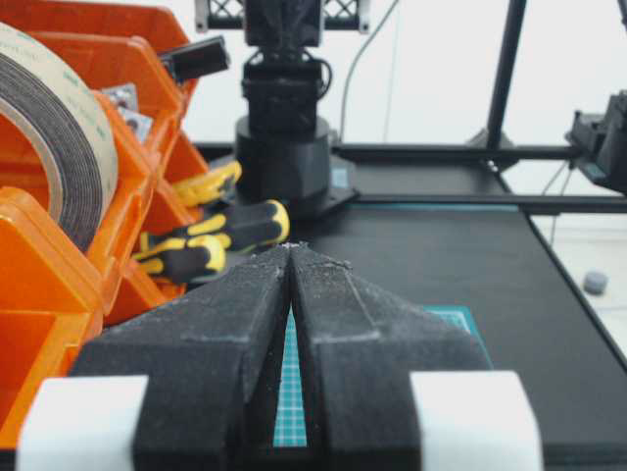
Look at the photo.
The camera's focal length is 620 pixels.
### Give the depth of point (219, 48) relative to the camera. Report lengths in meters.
approx. 0.419 m

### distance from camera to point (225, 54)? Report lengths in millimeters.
approx. 423 mm

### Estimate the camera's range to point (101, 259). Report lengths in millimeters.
approx. 242 mm

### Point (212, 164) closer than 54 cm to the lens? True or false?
false

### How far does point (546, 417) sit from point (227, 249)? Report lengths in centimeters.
approx. 29.6 cm

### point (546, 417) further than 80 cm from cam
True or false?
false

